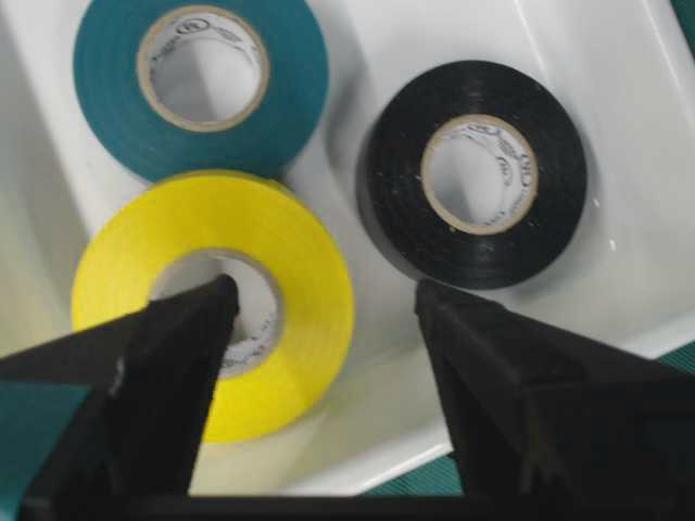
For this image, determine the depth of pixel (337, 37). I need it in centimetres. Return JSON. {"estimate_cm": 23.1}
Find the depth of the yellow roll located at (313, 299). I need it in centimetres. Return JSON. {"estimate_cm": 19.6}
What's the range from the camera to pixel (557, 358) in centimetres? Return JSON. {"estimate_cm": 9.8}
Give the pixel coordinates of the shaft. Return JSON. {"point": null}
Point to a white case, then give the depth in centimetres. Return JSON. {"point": [608, 121], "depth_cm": 23.2}
